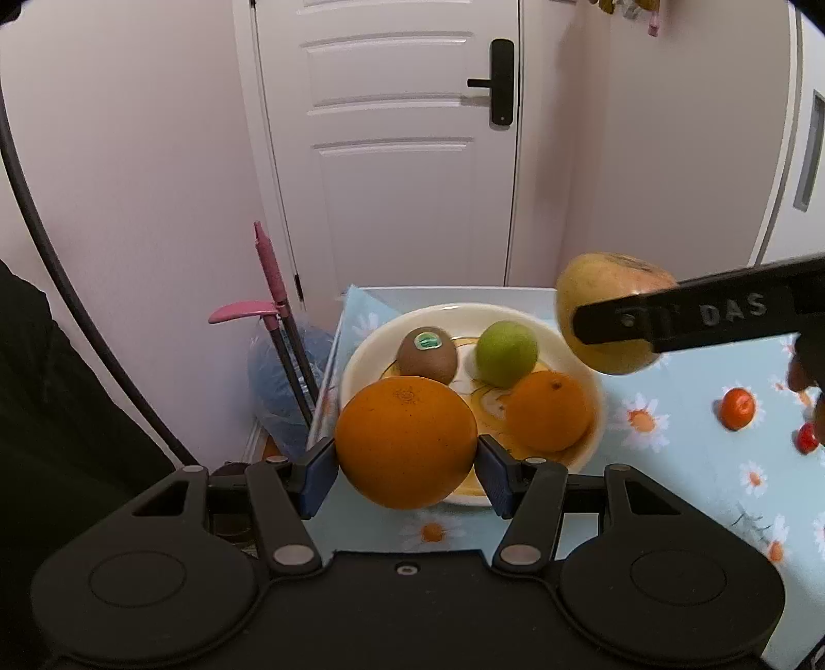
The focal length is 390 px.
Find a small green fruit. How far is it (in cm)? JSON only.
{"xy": [508, 347], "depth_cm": 29.1}
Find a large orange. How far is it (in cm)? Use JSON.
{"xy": [405, 433], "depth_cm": 12.8}
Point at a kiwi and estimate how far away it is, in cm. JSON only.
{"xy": [428, 352], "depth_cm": 29.8}
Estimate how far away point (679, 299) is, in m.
0.092
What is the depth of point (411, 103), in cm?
95.4
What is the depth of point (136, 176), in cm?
54.8
